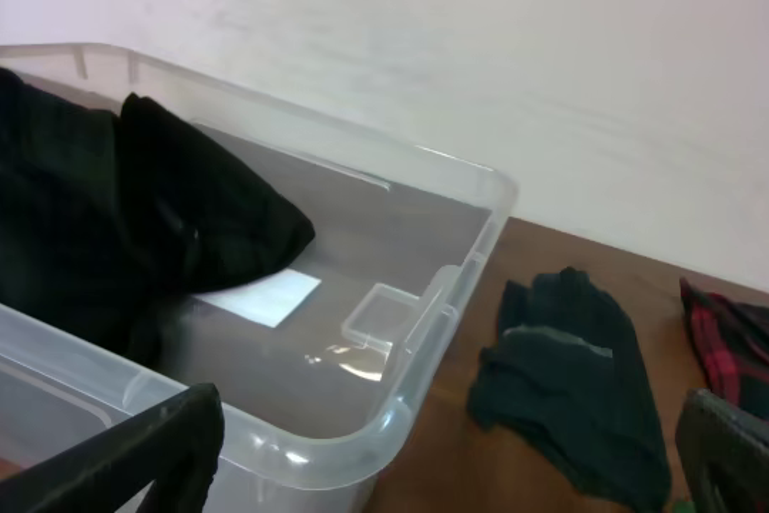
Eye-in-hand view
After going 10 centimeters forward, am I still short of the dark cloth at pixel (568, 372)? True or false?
true
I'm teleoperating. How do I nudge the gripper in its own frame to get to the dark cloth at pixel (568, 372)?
right: 8.3 centimeters, then down: 13.9 centimeters, then forward: 19.0 centimeters
